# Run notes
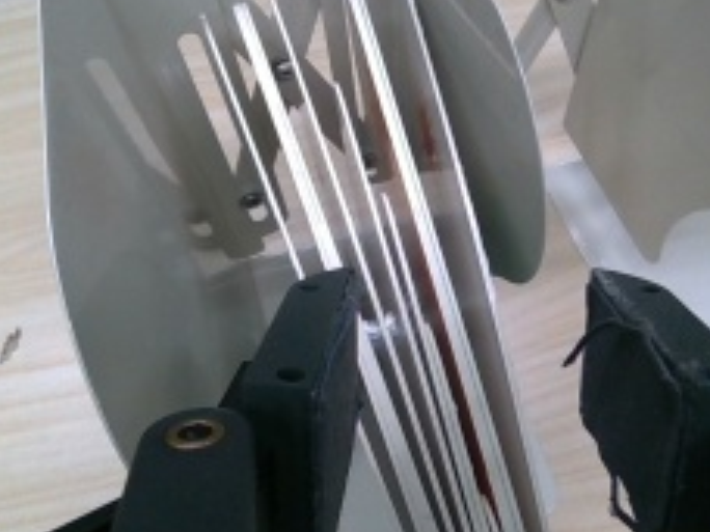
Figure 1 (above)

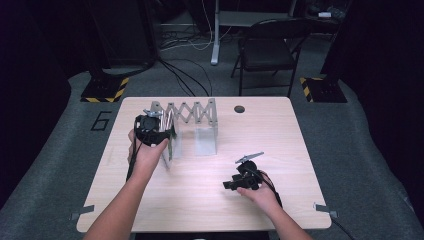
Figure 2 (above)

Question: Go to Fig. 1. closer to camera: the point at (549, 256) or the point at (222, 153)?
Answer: The point at (222, 153).

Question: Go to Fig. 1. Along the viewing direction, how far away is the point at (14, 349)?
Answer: 28.5 centimeters.

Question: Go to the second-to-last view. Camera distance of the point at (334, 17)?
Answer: 19.7 centimeters.

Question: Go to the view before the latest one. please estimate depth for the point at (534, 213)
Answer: 14.6 centimeters.

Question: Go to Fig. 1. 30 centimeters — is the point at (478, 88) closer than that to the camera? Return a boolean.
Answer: True

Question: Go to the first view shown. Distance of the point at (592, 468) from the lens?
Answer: 23.5 centimeters.

